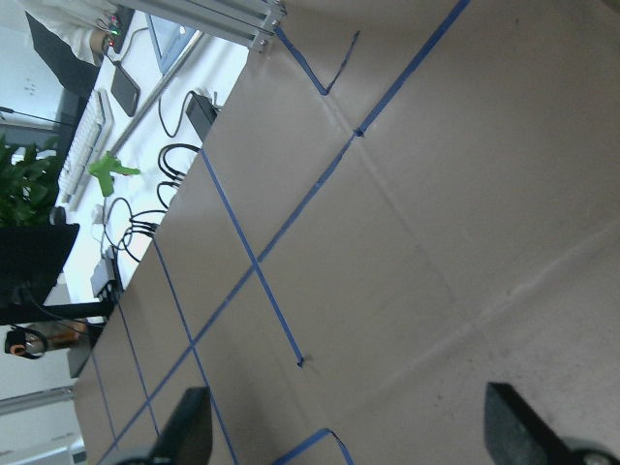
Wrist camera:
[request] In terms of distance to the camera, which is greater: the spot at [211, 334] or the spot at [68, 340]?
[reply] The spot at [68, 340]
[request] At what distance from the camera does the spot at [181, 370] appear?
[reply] Roughly 814 mm
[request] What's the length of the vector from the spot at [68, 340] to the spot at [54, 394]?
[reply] Roughly 150 mm
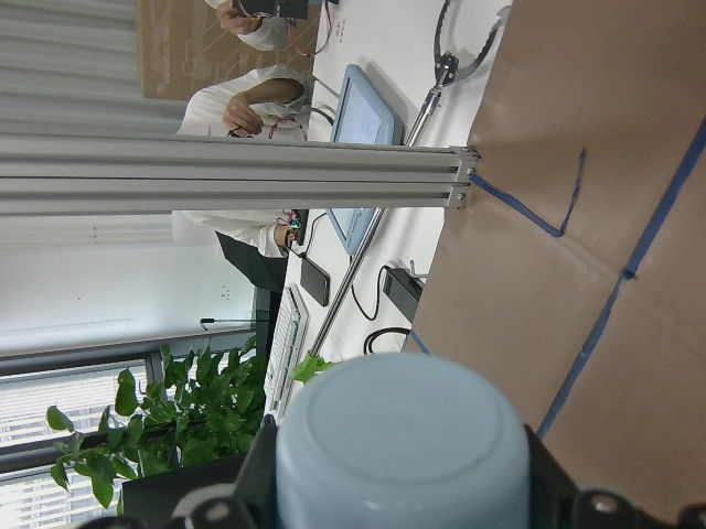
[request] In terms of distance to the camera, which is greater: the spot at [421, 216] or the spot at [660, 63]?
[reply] The spot at [421, 216]
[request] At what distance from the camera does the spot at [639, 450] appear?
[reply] Roughly 415 mm
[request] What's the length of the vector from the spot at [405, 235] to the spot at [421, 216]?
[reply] Roughly 57 mm
